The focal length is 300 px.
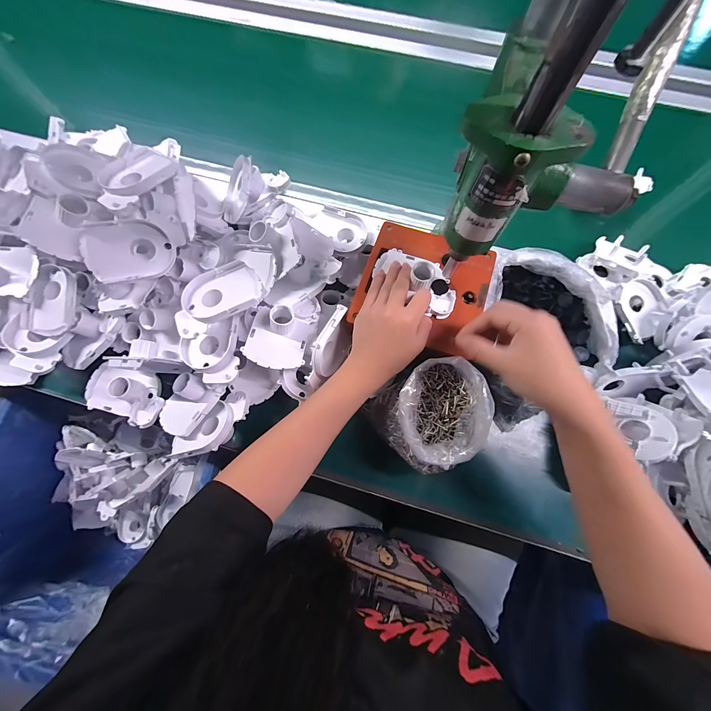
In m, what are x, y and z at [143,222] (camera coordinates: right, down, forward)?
(-0.236, -0.147, 0.332)

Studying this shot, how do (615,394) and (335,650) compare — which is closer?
(335,650)

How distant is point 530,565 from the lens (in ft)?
2.07

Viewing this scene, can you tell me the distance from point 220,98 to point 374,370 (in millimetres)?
1731

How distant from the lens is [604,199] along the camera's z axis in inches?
8.48

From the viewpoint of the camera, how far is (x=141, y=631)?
190mm

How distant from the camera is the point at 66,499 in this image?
633 mm

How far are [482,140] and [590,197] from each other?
101 mm

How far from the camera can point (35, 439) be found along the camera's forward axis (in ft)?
1.89

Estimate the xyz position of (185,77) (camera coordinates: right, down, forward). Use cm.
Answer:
(-72.8, -118.6, 127.7)

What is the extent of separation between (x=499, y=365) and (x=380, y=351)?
0.11 meters

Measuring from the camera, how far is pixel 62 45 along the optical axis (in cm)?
95.1

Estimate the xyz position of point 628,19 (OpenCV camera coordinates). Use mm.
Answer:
(204, -250, 223)

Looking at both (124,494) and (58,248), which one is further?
(124,494)

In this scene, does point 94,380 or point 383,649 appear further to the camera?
point 94,380

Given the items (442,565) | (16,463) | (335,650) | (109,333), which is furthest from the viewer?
(16,463)

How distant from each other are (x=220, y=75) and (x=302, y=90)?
39.3 cm

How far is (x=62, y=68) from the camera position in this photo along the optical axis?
0.96m

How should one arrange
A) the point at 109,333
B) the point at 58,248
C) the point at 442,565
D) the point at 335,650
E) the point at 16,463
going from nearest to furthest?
the point at 335,650 < the point at 58,248 < the point at 109,333 < the point at 442,565 < the point at 16,463

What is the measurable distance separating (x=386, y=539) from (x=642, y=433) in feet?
1.07

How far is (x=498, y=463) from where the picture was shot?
1.238ft

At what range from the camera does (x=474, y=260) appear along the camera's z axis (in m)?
0.37

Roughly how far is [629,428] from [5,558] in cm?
100.1
